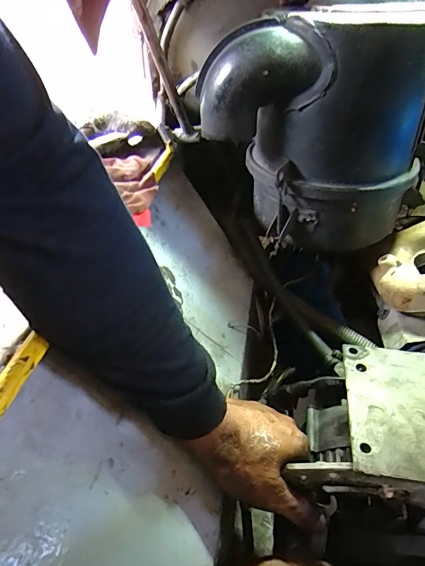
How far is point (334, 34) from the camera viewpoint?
37.8 cm

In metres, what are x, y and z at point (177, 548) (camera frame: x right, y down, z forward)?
(-0.027, 0.204, 0.307)

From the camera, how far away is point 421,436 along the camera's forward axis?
1.095 ft

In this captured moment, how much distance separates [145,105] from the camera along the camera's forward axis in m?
0.912

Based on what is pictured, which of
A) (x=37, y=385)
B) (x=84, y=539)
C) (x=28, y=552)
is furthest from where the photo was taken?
(x=37, y=385)

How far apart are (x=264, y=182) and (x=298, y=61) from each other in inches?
5.70

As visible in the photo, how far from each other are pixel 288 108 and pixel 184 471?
1.241 feet

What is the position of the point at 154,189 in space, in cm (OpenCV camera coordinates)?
(-6.4, -10.6, 45.5)

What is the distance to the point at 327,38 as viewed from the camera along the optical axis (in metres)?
0.377

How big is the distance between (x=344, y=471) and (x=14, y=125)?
13.36 inches

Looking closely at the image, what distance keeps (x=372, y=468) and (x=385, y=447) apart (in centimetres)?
2.4

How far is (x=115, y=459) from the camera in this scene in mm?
306

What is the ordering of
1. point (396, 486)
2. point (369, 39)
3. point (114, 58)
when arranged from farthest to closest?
point (114, 58) > point (369, 39) > point (396, 486)

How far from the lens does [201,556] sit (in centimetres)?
32.2

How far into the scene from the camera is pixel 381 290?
521 mm

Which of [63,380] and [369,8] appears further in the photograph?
[369,8]

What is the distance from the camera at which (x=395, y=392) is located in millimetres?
370

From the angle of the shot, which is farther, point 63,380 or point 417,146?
point 417,146

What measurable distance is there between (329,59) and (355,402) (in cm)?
32.9

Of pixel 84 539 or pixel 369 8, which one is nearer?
pixel 84 539

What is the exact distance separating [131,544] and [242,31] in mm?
459

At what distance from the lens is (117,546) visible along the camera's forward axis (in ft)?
0.906

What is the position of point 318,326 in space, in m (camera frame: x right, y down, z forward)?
(0.151, 0.063, 0.564)
